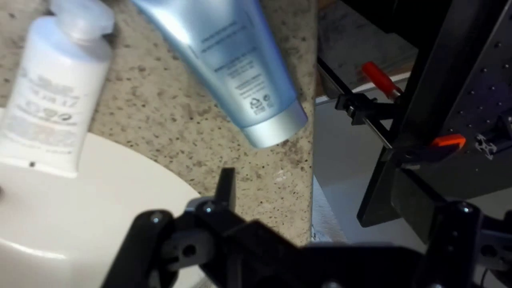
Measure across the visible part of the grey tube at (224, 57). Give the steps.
Physical size ≈ 4.4 cm
Edge pixels: (199, 79), (266, 22)
Size in pixels = √((266 - 199)² + (79 - 22)²) = 88 px
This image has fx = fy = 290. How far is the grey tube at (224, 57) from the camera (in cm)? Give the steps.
Depth = focal length · physical size / size in pixels = 290 · 4.4 / 88 = 14.5 cm
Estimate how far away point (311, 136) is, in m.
0.235
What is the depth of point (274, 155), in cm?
23.8
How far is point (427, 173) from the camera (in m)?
0.408
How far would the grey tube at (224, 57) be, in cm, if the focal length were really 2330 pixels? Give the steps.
Depth = focal length · physical size / size in pixels = 2330 · 4.4 / 88 = 116.5 cm
